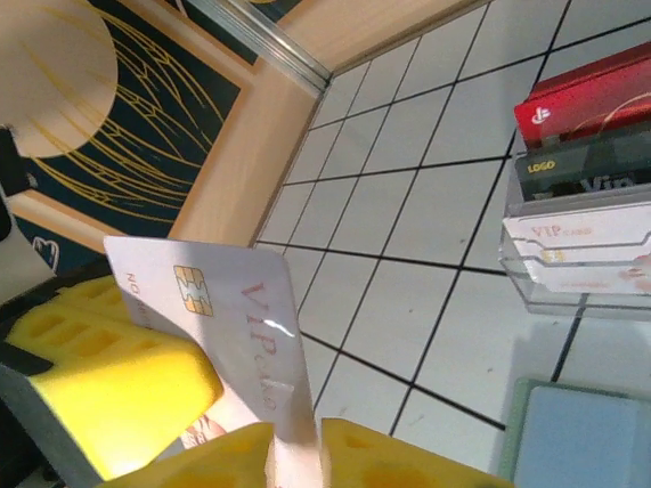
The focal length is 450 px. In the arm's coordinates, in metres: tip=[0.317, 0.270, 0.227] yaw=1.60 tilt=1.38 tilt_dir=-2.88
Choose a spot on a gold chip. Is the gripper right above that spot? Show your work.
Gold chip: pixel (194, 291)
Spot straight below the gripper: (297, 445)
Gap right in the picture ≈ 0.003 m
Gap up in the picture ≈ 0.024 m
Picture right, in the arm's axes = (cos(yaw), sin(yaw)) = (cos(1.60), sin(1.60)) = (-0.029, 1.000)
Picture up, in the arm's axes = (-sin(yaw), cos(yaw)) = (-1.000, -0.029)
Move = gap right × picture right + gap up × picture up = 0.003 × (-0.029, 1.000) + 0.024 × (-1.000, -0.029) = (-0.024, 0.002) m
New position = tip + move = (0.317, 0.270) + (-0.024, 0.002) = (0.293, 0.272) m
Length of the move = √((-0.024)² + 0.002²) = 0.024 m
Lined up (within 0.02 m)? 0.024 ≥ 0.02, so no
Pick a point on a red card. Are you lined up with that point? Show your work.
Red card: pixel (588, 97)
Spot straight below the gripper: (297, 445)
Gap right in the picture ≈ 0.095 m
Gap up in the picture ≈ 0.198 m
Picture right, in the arm's axes = (cos(yaw), sin(yaw)) = (cos(1.60), sin(1.60)) = (-0.029, 1.000)
Picture up, in the arm's axes = (-sin(yaw), cos(yaw)) = (-1.000, -0.029)
Move = gap right × picture right + gap up × picture up = 0.095 × (-0.029, 1.000) + 0.198 × (-1.000, -0.029) = (-0.201, 0.089) m
New position = tip + move = (0.317, 0.270) + (-0.201, 0.089) = (0.116, 0.359) m
Length of the move = √((-0.201)² + 0.089²) = 0.220 m
Lined up (within 0.02 m)? 0.220 ≥ 0.02, so no
